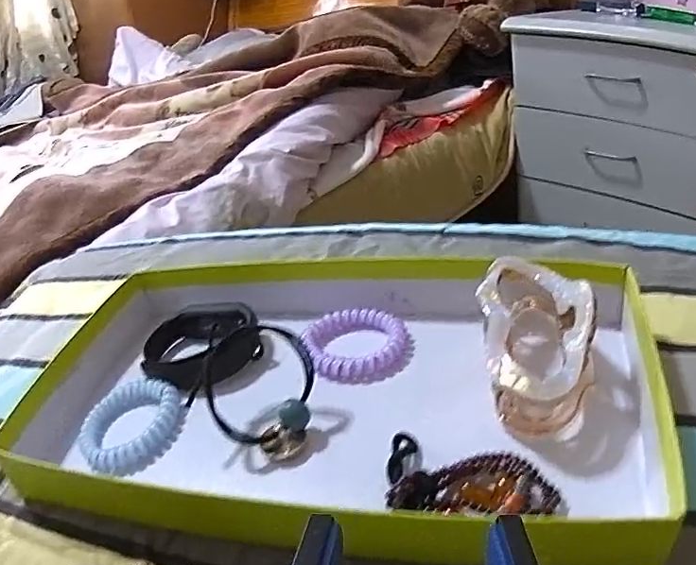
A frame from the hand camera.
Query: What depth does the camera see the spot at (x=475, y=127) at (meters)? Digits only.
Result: 0.996
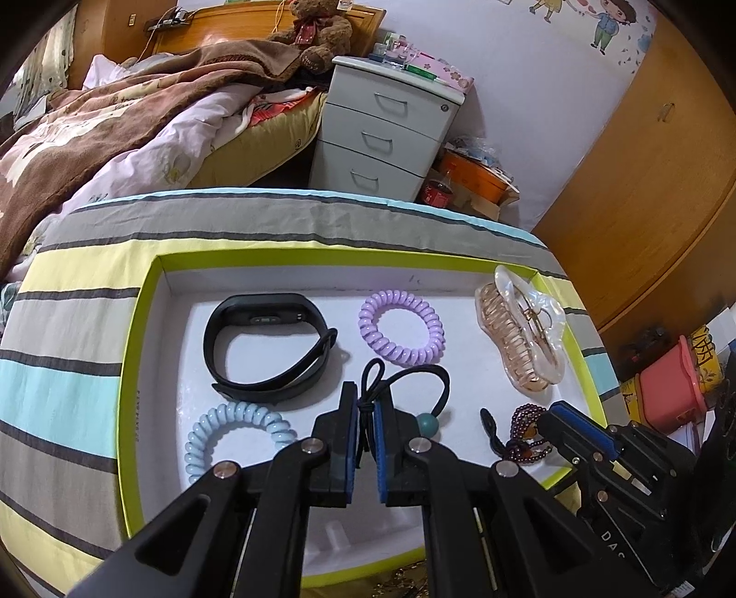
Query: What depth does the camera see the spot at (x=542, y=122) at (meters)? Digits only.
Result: 0.810
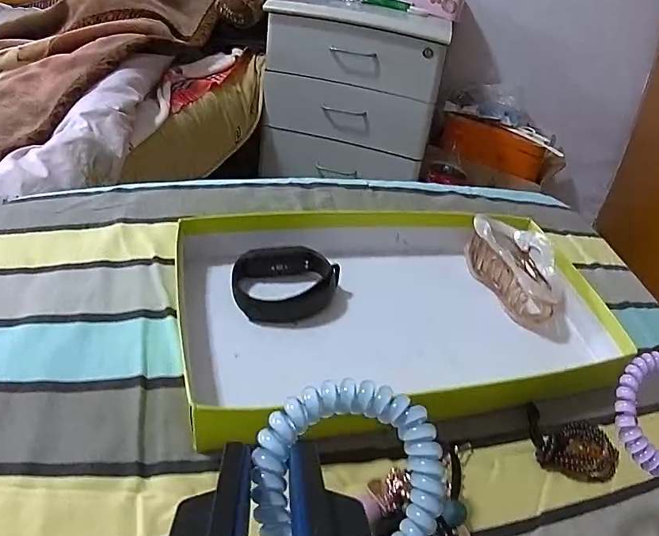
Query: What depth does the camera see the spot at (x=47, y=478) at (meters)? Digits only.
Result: 0.176
